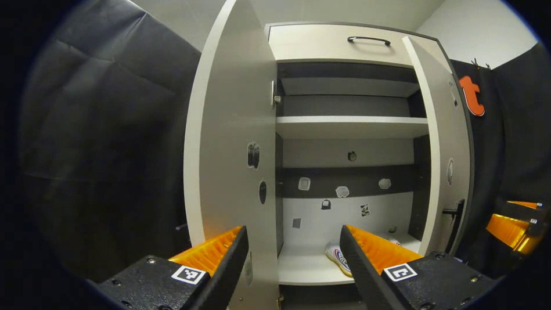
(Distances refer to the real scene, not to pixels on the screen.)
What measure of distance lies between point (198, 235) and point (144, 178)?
0.545 meters

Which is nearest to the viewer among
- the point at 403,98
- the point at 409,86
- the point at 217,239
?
the point at 217,239

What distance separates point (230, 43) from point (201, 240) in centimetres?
19.2

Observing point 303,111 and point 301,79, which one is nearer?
point 301,79

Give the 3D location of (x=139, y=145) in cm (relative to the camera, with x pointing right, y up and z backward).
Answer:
(-44.4, 2.7, -48.3)

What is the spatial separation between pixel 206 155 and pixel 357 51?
441 millimetres

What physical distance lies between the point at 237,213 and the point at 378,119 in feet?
1.176

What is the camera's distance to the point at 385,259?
7.9 centimetres

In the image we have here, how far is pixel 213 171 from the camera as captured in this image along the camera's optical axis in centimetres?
13.5

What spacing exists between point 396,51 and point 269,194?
0.497 metres

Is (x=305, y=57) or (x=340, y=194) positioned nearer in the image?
(x=305, y=57)

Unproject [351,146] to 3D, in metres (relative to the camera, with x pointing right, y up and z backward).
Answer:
(0.262, 0.031, -0.603)

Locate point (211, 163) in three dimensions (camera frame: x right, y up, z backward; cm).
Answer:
(-4.7, -0.8, -13.2)

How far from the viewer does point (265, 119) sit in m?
0.294

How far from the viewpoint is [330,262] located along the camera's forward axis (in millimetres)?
471

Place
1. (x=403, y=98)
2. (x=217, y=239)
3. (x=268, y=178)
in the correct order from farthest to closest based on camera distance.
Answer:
(x=403, y=98) > (x=268, y=178) > (x=217, y=239)

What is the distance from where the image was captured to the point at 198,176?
115 mm

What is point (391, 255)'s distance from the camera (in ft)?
0.267

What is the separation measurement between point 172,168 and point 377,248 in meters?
0.721

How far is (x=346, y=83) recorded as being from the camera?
49.3 centimetres

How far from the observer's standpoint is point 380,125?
0.387m

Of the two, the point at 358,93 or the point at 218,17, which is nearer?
the point at 218,17

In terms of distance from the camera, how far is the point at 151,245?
46.5 cm
